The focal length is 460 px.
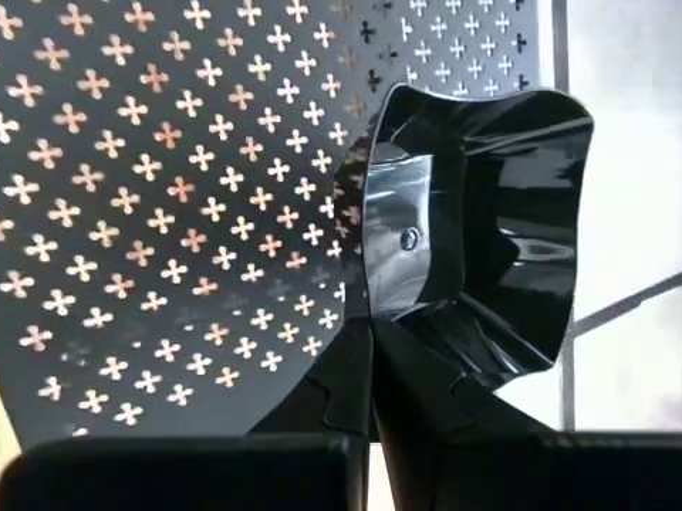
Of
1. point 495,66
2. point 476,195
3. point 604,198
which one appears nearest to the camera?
point 476,195

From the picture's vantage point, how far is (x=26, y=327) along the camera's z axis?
4.84 inches

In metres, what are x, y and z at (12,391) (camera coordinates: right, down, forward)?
(-0.091, 0.037, 0.124)

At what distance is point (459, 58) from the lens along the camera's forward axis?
176 mm

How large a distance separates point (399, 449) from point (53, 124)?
116mm

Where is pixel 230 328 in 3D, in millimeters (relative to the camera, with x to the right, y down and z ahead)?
(-36, 24, 151)

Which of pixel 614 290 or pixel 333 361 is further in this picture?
pixel 614 290

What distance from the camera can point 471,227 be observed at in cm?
14.9

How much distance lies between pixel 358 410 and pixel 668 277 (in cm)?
235.6

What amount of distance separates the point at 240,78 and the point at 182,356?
0.09 metres

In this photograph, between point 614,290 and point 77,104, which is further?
point 614,290

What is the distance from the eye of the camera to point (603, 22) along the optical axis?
5.063 feet

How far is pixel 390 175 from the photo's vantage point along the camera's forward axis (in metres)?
0.14

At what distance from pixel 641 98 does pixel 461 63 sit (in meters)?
1.91

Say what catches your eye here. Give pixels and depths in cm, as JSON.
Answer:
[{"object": "lobed mini plate", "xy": [479, 229], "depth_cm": 14.8}]

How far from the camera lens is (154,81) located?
128 mm

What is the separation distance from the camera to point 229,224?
0.14m

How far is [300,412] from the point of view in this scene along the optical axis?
6.3 centimetres
